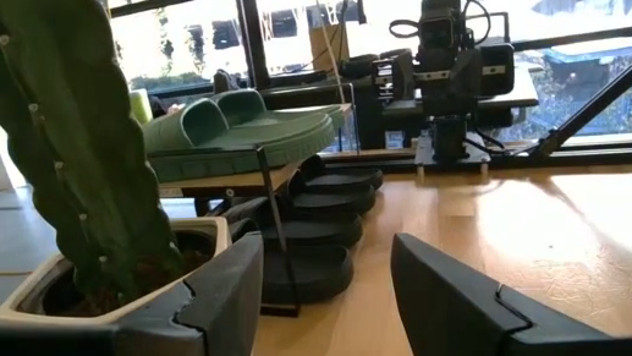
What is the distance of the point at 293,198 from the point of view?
2.041ft

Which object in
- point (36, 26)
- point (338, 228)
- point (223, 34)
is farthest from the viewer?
point (223, 34)

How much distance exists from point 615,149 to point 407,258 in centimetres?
74.8

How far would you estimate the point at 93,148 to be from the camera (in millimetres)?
206

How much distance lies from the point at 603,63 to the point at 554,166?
2.813 metres

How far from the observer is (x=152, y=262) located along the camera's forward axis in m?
0.240

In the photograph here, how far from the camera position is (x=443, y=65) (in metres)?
0.569

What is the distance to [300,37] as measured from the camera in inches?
49.94

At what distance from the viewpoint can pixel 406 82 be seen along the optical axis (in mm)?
560

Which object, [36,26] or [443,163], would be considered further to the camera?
[443,163]

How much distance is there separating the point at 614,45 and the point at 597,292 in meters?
3.190

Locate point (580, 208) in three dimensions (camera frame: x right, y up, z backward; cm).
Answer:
(34.7, -4.0, -53.7)

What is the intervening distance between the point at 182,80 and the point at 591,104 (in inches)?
123.74

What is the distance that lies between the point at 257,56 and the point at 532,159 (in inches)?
33.33

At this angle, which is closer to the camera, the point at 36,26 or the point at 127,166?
the point at 36,26

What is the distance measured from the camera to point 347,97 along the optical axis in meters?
1.080

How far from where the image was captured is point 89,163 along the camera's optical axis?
20.6 cm

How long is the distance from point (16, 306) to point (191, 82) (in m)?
3.296

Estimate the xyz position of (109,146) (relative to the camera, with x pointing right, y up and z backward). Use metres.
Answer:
(-0.114, 0.017, -0.211)

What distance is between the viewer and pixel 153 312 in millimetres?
63

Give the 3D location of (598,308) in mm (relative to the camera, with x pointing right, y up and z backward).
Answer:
(245, -114, -354)

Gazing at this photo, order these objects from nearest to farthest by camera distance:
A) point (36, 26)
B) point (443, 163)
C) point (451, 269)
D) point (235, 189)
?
point (451, 269) < point (36, 26) < point (235, 189) < point (443, 163)
